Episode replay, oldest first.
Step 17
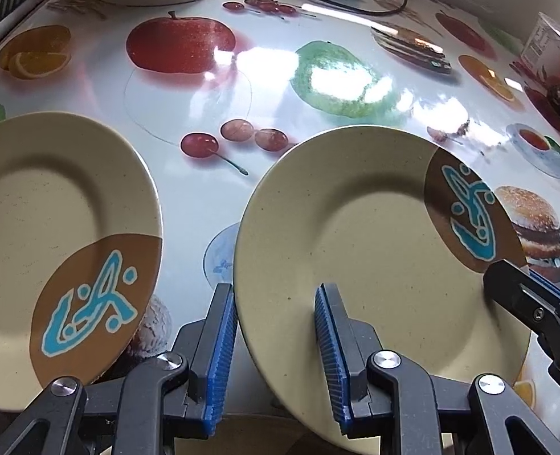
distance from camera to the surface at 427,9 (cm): 37.9
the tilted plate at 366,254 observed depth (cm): 14.2
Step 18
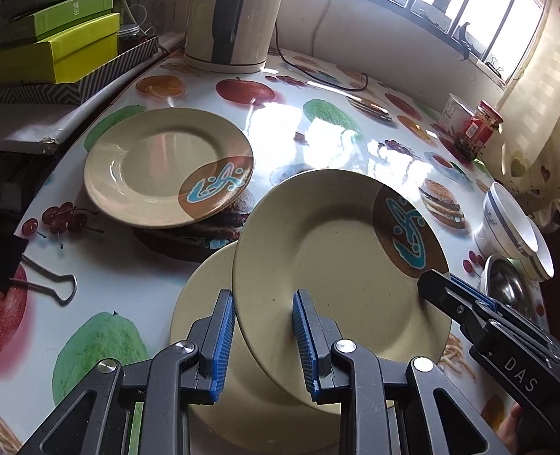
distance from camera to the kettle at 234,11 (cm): 22.7
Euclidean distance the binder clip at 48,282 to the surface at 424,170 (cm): 44.9
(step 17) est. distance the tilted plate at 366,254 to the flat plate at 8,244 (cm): 16.3
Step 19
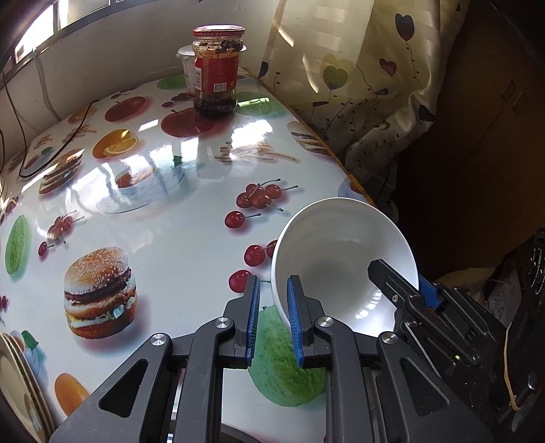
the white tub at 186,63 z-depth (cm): 23.3
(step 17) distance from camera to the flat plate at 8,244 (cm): 12.7
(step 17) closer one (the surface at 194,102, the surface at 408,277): surface at 408,277
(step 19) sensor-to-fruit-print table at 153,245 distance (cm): 16.5
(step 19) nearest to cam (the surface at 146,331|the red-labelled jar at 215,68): surface at 146,331
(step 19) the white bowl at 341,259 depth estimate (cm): 15.8
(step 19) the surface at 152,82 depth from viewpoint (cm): 31.3
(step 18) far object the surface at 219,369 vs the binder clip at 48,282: binder clip at 48,282
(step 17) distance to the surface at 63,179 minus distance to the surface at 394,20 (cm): -18.2
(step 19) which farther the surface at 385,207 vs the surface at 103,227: surface at 385,207
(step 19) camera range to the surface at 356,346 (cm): 6.2
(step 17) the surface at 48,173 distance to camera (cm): 14.6
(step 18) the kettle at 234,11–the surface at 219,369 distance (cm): 34.4
